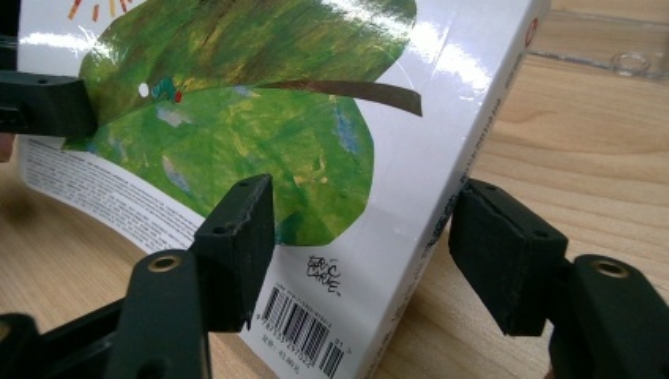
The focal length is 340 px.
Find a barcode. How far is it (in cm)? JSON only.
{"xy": [289, 319], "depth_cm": 9.4}
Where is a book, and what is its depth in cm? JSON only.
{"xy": [338, 95], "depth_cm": 8.8}
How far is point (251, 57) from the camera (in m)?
0.099
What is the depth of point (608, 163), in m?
0.141
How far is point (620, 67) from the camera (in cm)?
16.9
